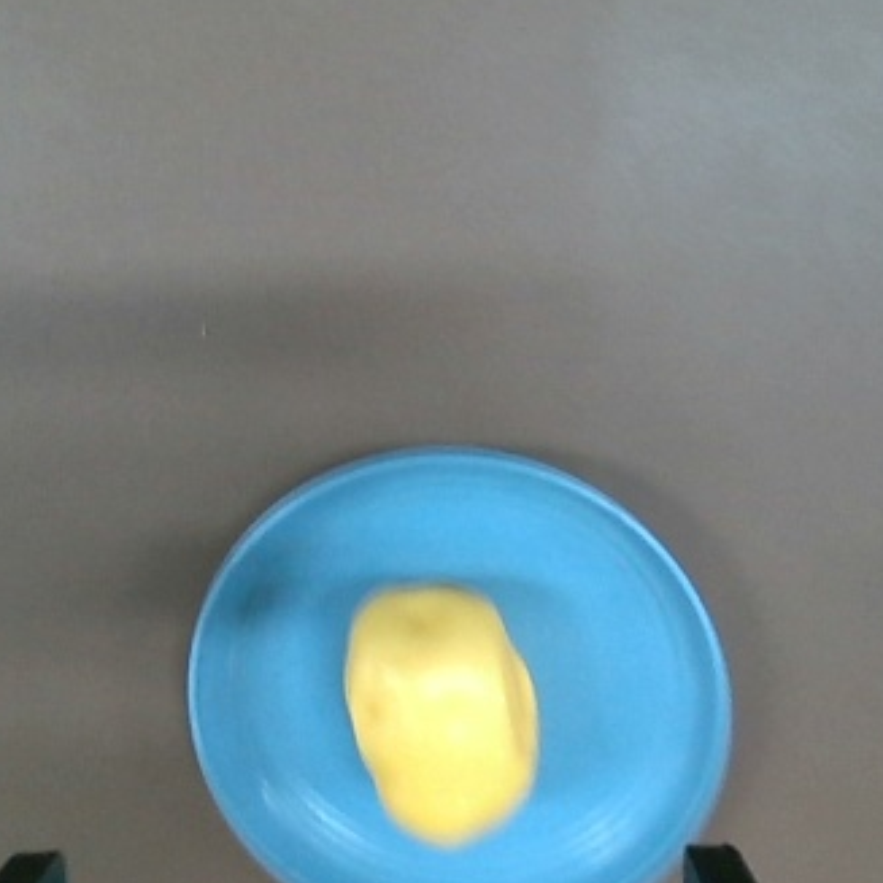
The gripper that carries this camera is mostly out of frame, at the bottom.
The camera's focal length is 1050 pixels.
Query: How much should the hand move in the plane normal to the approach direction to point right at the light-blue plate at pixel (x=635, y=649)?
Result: 0.080 m right, 0.021 m down
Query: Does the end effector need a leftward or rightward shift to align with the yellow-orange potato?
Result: right
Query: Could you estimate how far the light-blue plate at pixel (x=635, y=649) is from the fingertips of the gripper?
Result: ~0.223 m
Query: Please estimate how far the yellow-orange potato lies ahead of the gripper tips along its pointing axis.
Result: ~0.174 m
